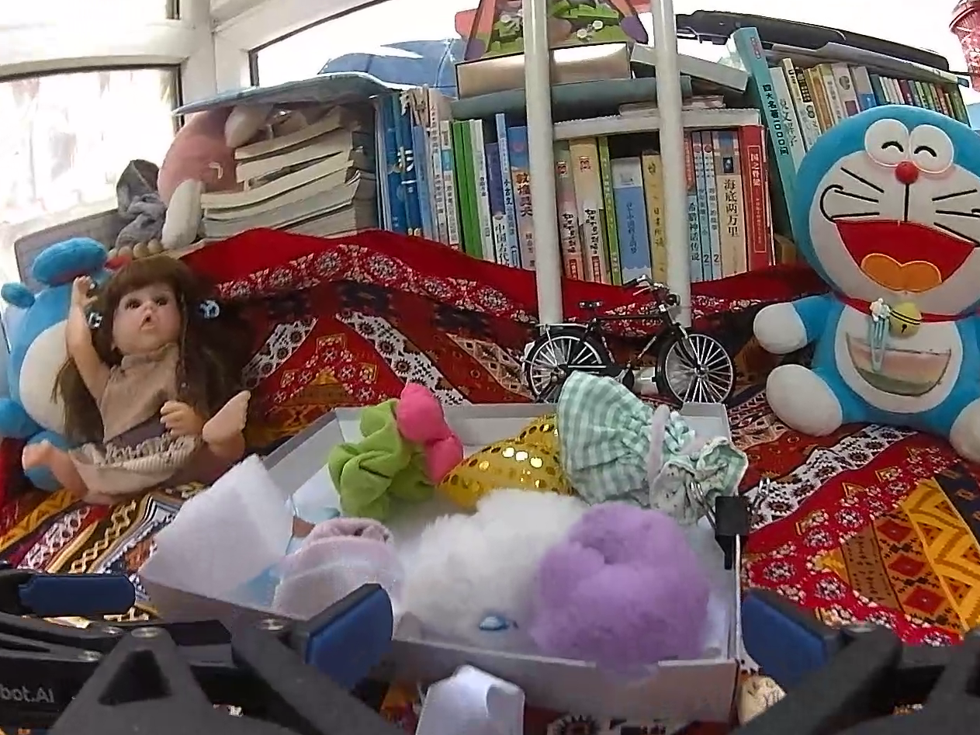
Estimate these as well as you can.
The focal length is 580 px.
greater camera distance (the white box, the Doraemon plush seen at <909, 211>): the Doraemon plush
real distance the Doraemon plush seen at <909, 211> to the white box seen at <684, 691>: 0.309 m
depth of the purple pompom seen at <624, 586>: 0.208 m
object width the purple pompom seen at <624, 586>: 0.068 m
